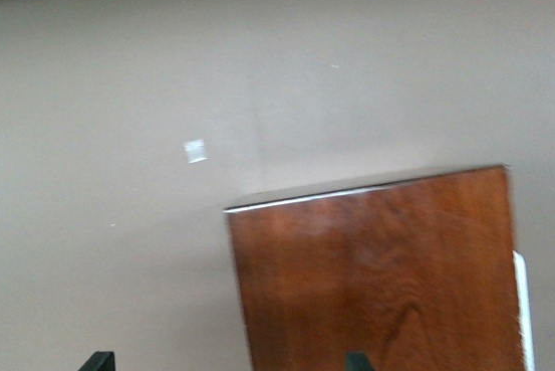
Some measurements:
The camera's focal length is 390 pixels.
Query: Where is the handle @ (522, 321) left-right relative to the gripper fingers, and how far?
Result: Right: 25.7 centimetres
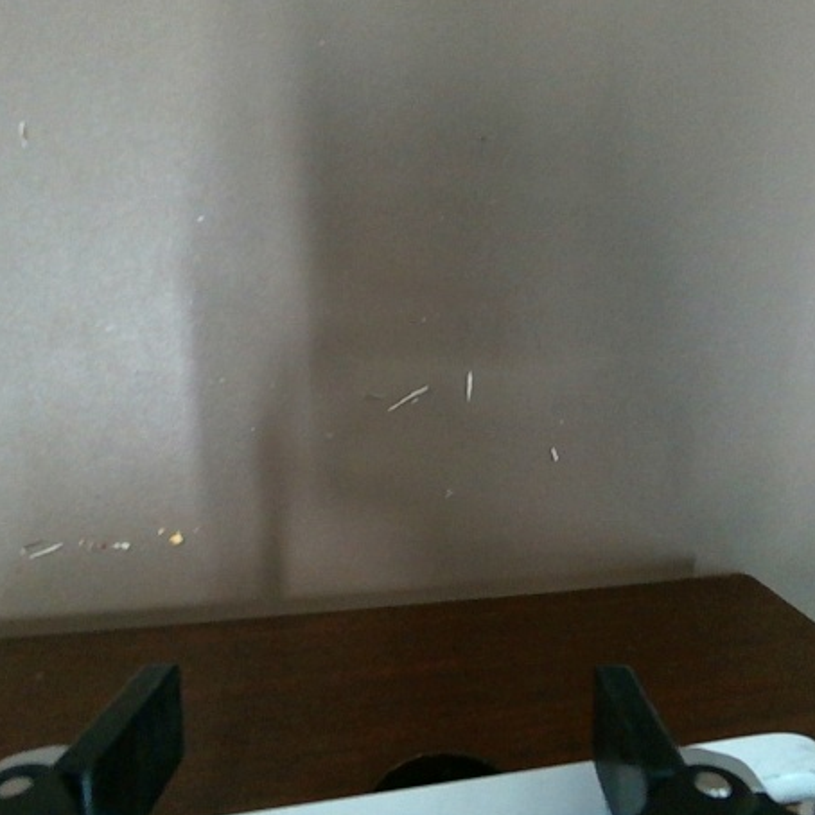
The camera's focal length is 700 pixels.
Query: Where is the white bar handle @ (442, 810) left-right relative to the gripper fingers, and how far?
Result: Right: 1.3 centimetres
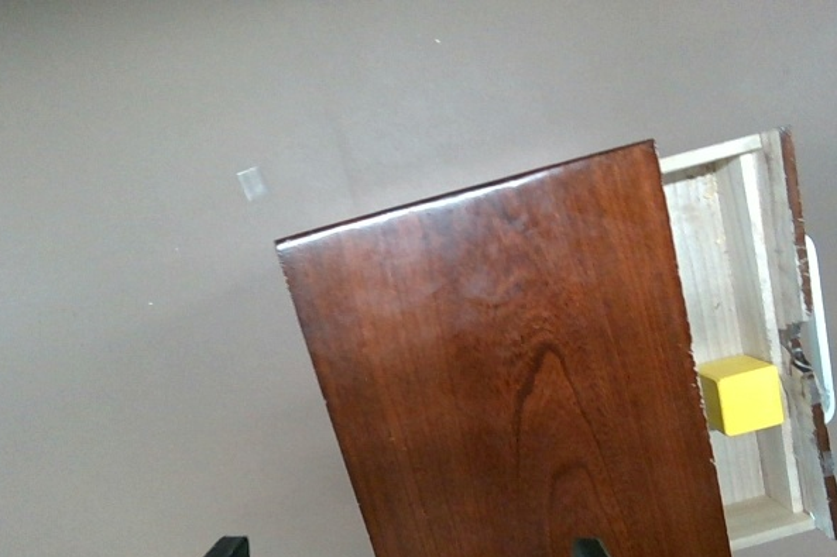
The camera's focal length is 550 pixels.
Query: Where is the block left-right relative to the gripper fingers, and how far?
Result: Right: 23.8 centimetres
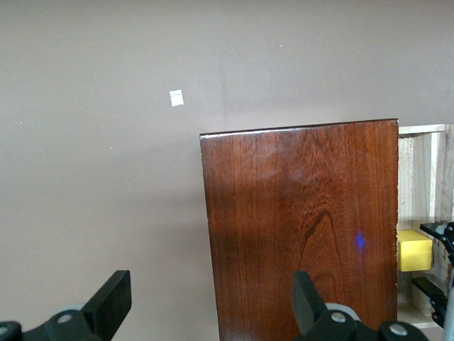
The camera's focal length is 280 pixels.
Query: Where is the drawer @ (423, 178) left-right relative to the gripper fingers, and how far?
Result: Right: 31.6 centimetres
